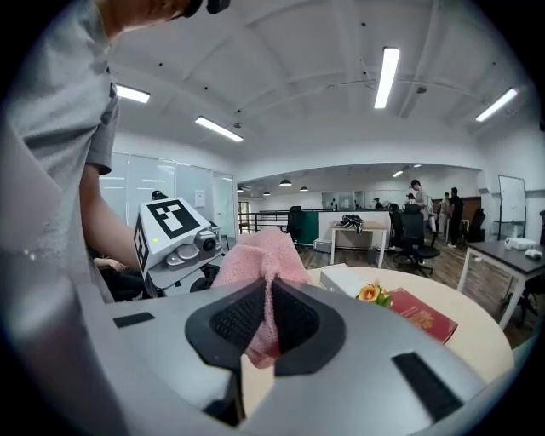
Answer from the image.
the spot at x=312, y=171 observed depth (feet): 11.5
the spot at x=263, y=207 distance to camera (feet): 17.7
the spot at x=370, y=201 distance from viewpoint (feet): 12.2
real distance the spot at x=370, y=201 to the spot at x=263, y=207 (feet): 13.2
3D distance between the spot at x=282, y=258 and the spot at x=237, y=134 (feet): 10.9
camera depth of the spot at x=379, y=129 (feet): 7.6
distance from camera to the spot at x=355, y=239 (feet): 9.2
